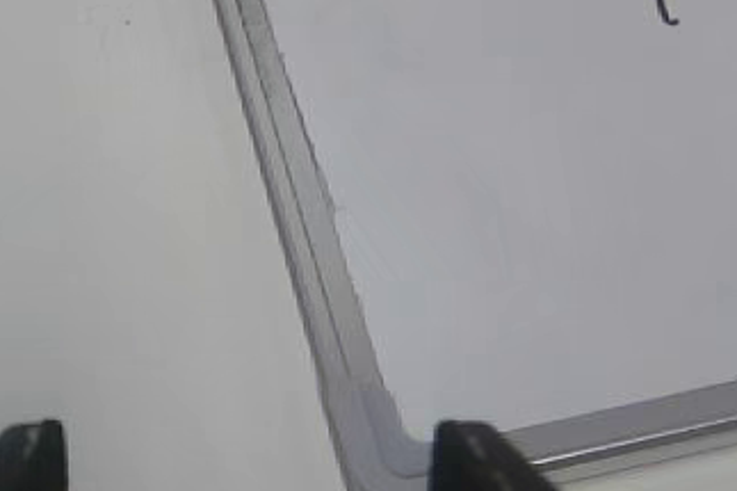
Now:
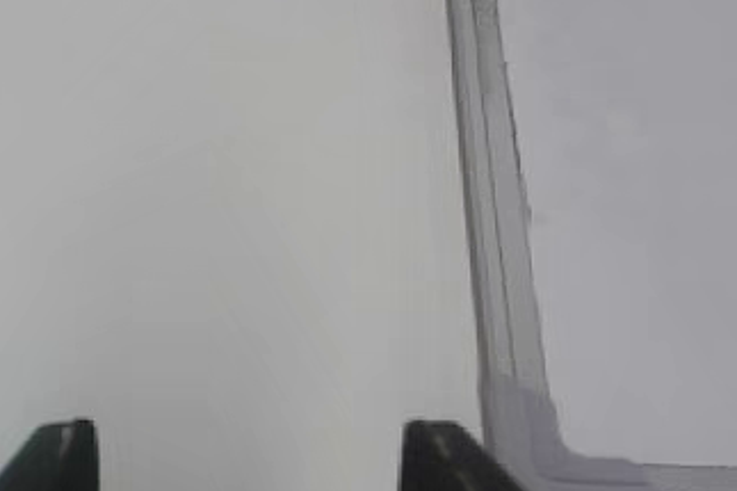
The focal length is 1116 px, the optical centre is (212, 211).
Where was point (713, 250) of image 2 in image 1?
[509, 199]
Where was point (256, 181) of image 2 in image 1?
[59, 233]
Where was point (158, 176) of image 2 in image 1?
out of view
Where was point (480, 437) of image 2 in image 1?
[329, 447]
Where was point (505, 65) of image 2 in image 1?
[280, 52]
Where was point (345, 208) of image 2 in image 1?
[154, 240]
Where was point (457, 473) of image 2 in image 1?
on the gripper
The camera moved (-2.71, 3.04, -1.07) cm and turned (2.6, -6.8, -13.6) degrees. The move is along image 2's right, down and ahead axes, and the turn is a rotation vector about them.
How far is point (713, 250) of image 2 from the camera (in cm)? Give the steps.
Match in image 1: (509, 199)
Lens distortion: small
With the camera's turn undone = (509, 199) rotated by (-2.6, 6.8, 13.6) degrees = (644, 339)
Parallax in y = 339 - 250 = 89 px
Pixels from centre = 339 - 211 = 128 px
Depth = (focal length × move down - pixels from centre × move ahead) / parallax = (1116 × 3.04 - 128 × (-1.07)) / 89 = (3392.64 - (-136.96)) / 89 = 3529.6 / 89 = 39.7 cm
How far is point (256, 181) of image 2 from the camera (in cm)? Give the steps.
Match in image 1: (59, 233)
Lens distortion: small
With the camera's turn undone = (59, 233) rotated by (-2.6, 6.8, 13.6) degrees = (184, 262)
Parallax in y = 262 - 181 = 81 px
Pixels from centre = 262 - 211 = 51 px
Depth = (focal length × move down - pixels from centre × move ahead) / parallax = (1116 × 3.04 - 51 × (-1.07)) / 81 = (3392.64 - (-54.57)) / 81 = 3447.21 / 81 = 42.6 cm
